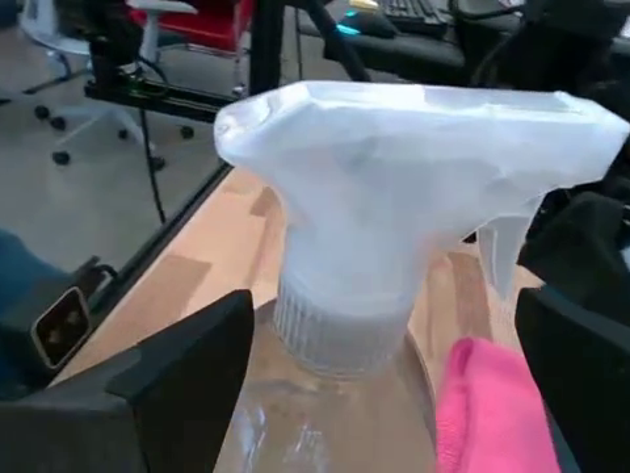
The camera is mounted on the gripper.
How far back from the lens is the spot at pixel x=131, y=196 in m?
1.94 m

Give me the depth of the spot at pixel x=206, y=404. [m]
0.08 m

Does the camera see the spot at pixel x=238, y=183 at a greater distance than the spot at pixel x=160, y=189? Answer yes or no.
no

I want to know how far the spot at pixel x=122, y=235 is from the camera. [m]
1.72 m

